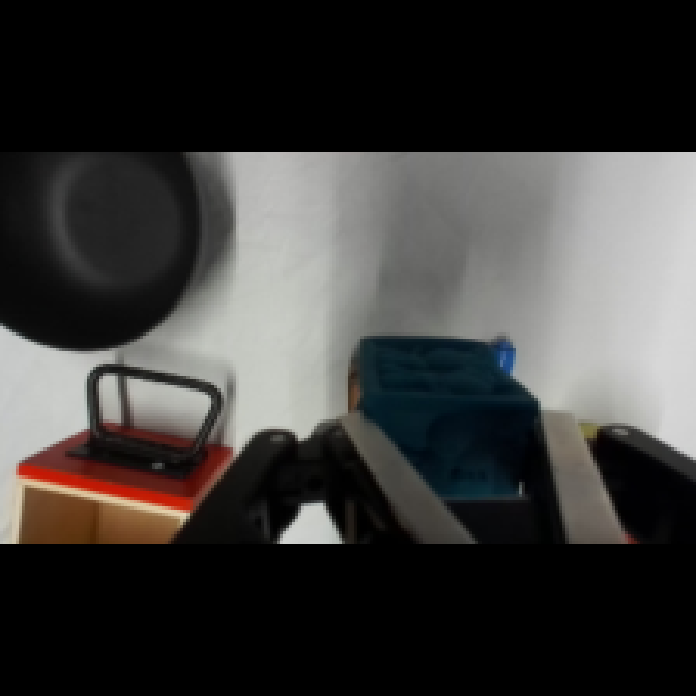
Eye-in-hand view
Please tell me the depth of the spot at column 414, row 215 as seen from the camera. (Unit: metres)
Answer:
The distance from the camera to the spot at column 414, row 215 is 0.28 metres.
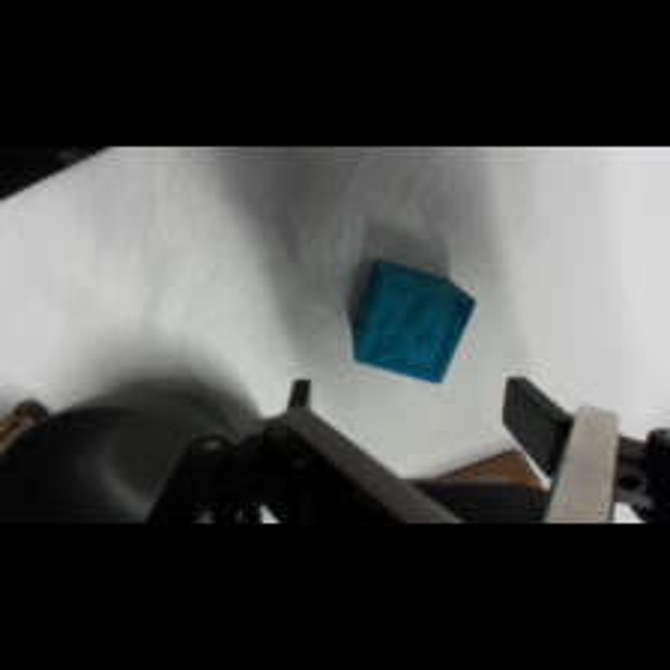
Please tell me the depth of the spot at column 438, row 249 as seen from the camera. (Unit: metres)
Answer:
The distance from the camera to the spot at column 438, row 249 is 0.24 metres.
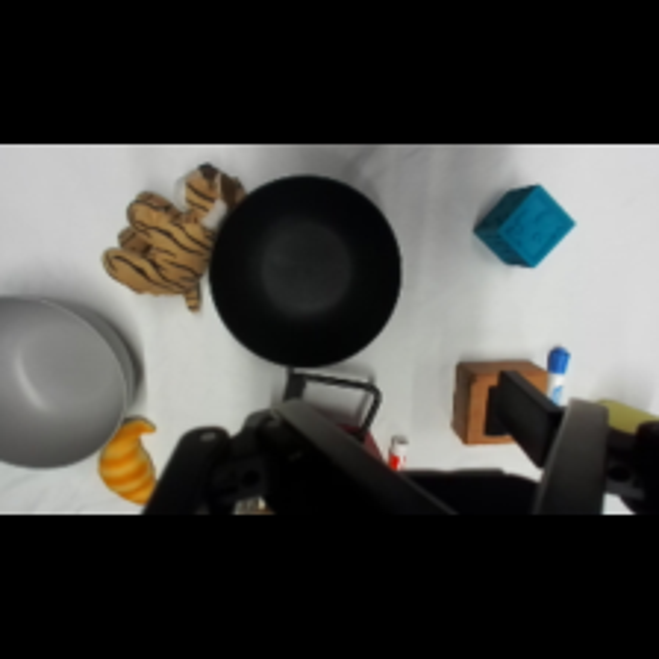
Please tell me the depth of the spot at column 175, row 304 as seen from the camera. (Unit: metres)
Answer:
The distance from the camera to the spot at column 175, row 304 is 0.38 metres.
